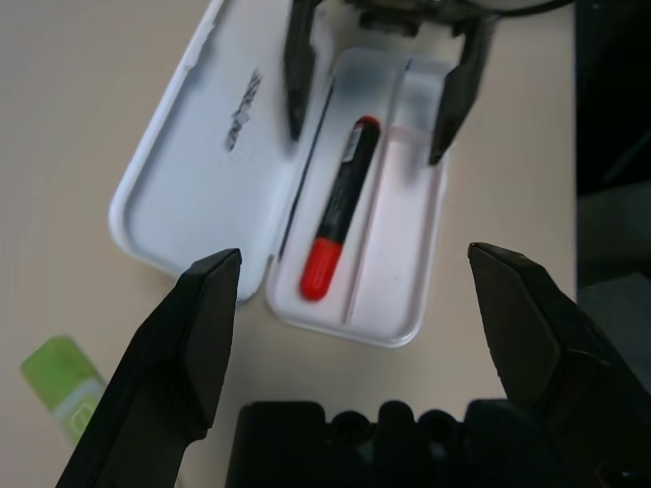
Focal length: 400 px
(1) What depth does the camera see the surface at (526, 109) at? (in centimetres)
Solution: 28.4cm
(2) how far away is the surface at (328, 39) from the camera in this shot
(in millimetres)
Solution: 301mm
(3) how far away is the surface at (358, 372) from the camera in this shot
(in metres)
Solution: 0.213m
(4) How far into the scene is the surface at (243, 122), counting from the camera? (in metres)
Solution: 0.221m
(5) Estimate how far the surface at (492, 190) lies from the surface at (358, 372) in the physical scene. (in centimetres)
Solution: 14.4cm
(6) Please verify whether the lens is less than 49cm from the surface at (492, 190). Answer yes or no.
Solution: yes
